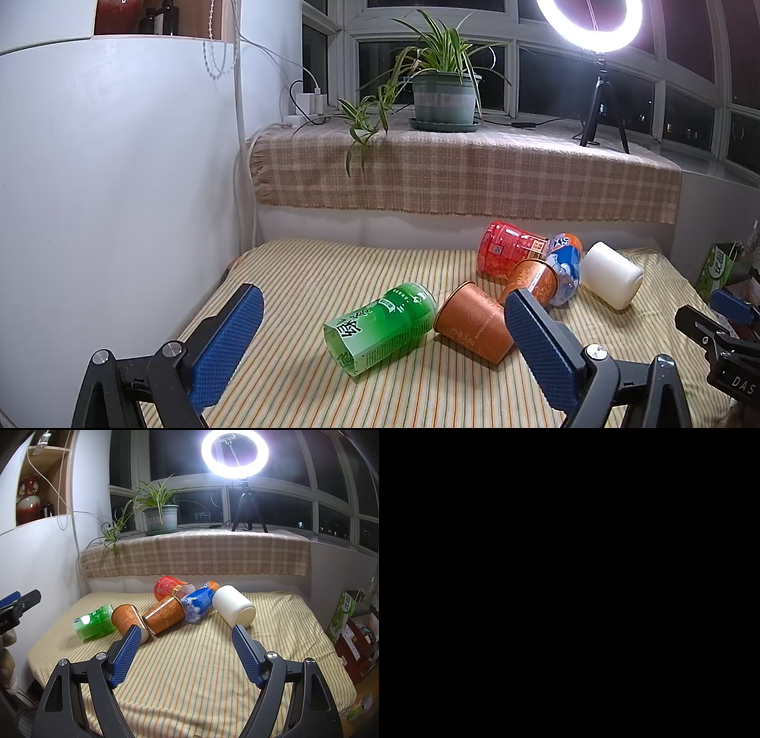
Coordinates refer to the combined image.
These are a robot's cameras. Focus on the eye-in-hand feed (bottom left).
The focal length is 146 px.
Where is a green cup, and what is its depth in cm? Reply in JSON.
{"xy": [94, 625], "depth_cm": 29.3}
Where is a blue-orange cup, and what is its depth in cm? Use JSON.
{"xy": [197, 604], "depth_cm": 33.1}
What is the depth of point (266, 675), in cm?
5.9
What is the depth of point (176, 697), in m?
0.179
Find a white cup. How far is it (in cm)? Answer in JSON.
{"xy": [233, 607], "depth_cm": 29.1}
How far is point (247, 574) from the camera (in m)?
0.447
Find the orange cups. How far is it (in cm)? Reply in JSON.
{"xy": [125, 618], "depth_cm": 28.6}
